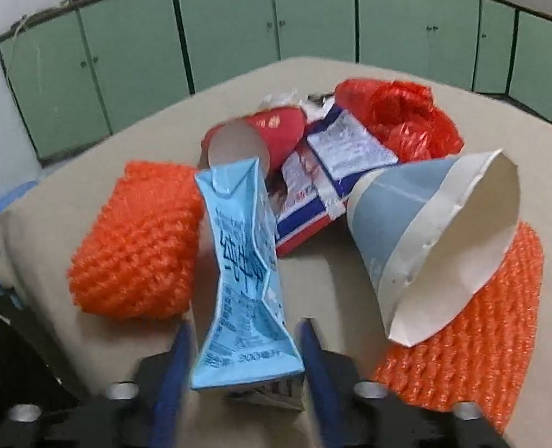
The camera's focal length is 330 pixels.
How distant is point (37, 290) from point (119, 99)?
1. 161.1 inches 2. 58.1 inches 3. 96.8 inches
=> 2
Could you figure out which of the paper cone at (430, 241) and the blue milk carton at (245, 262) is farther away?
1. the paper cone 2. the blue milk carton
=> 2
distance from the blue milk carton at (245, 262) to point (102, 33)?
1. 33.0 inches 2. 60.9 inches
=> 2
